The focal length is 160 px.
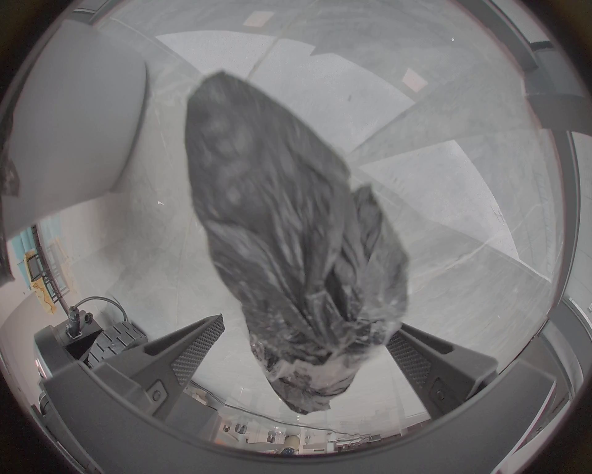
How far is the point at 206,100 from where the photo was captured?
0.088m

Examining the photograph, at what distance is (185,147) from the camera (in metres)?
0.100

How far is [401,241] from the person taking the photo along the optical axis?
11.2 centimetres
